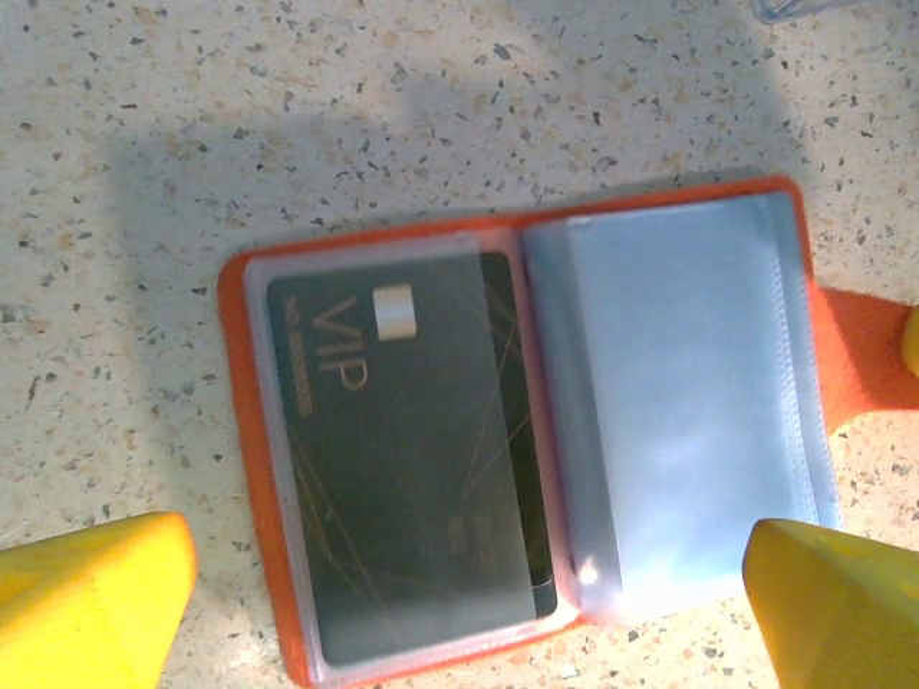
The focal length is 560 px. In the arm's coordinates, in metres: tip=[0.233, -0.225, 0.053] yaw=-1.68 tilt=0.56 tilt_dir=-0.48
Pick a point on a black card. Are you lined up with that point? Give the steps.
Black card: at (409, 460)
Going straight down, the gripper lands at: (436, 504)
Gap right in the picture ≈ -0.006 m
Gap up in the picture ≈ 0.010 m
Picture right, in the arm's axes = (cos(yaw), sin(yaw)) = (cos(-1.68), sin(-1.68)) = (-0.109, -0.994)
Picture up, in the arm's axes = (-sin(yaw), cos(yaw)) = (0.994, -0.109)
Move = gap right * picture right + gap up * picture up = -0.006 * (-0.109, -0.994) + 0.010 * (0.994, -0.109) = (0.011, 0.005) m
Target = tip + move = (0.233, -0.225) + (0.011, 0.005) = (0.244, -0.220) m
Length of the move = sqrt(0.011^2 + 0.005^2) = 0.012 m
Lined up (within 0.02 m)? 0.012 < 0.02, so yes
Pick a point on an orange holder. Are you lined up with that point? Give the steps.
Orange holder: at (677, 388)
Going straight down, the gripper lands at: (436, 504)
Gap right in the picture ≈ 0.059 m
Gap up in the picture ≈ 0.026 m
Picture right, in the arm's axes = (cos(yaw), sin(yaw)) = (cos(-1.68), sin(-1.68)) = (-0.109, -0.994)
Picture up, in the arm's axes = (-sin(yaw), cos(yaw)) = (0.994, -0.109)
Move = gap right * picture right + gap up * picture up = 0.059 * (-0.109, -0.994) + 0.026 * (0.994, -0.109) = (0.019, -0.061) m
Target = tip + move = (0.233, -0.225) + (0.019, -0.061) = (0.252, -0.286) m
Length of the move = sqrt(0.019^2 + (-0.061)^2) = 0.064 m
Lined up (within 0.02 m)? 0.064 >= 0.02, so no
